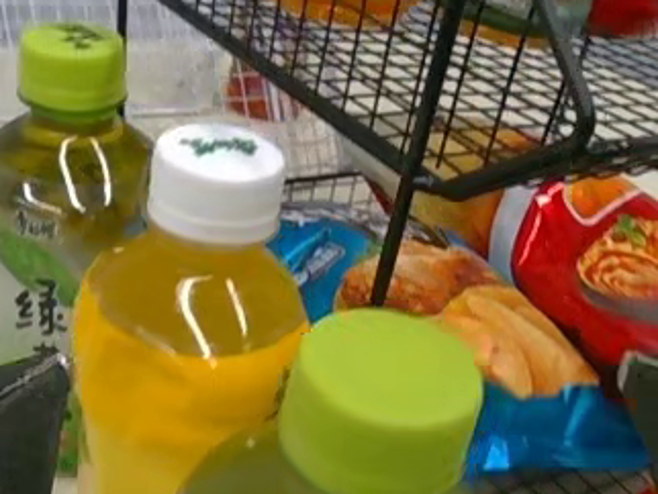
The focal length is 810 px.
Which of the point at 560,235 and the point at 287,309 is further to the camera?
the point at 560,235

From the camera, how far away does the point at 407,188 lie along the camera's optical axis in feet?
0.61

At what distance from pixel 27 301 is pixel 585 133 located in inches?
6.86

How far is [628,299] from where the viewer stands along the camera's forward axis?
315 mm

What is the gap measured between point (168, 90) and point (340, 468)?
517mm

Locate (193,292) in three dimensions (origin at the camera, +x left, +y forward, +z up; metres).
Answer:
(0.031, 0.184, -0.011)

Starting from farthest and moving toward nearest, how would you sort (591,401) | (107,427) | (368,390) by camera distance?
(591,401), (107,427), (368,390)

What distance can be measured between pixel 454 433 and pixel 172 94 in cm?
51.5

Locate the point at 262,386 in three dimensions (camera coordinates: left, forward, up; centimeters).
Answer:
(1.5, 18.6, -3.3)

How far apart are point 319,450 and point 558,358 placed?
0.18 meters

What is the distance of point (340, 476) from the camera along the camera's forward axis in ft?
0.40

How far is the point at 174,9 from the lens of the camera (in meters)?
0.30

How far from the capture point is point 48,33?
9.19 inches

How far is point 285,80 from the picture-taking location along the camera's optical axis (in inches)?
9.55

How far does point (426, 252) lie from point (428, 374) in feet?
0.64

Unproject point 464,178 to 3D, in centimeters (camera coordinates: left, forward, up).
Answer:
(-3.1, 18.4, 1.5)

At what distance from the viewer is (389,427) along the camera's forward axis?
11.6cm

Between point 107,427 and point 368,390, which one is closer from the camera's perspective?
point 368,390

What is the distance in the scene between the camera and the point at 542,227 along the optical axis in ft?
1.11

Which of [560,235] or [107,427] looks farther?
[560,235]

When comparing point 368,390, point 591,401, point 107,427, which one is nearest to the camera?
point 368,390

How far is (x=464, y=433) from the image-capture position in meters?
0.12

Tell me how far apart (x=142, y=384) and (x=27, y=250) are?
0.08 meters
